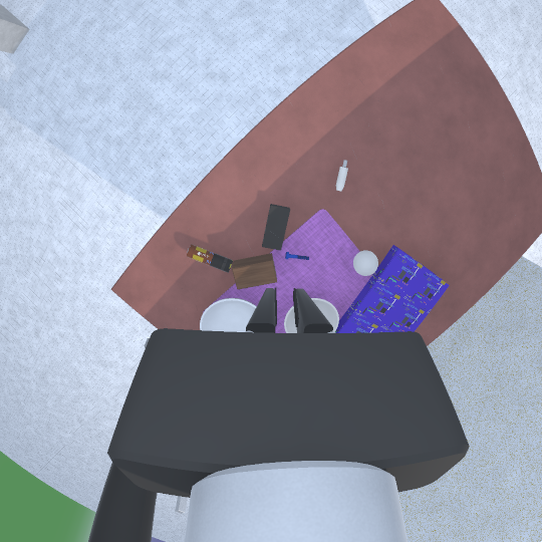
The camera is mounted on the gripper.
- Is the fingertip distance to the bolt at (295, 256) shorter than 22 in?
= yes
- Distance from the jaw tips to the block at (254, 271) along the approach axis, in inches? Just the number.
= 9
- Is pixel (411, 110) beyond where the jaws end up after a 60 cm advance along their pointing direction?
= no
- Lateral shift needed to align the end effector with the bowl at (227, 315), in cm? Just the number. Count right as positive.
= -8
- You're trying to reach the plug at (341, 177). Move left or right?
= right
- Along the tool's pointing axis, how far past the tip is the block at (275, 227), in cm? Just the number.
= 26
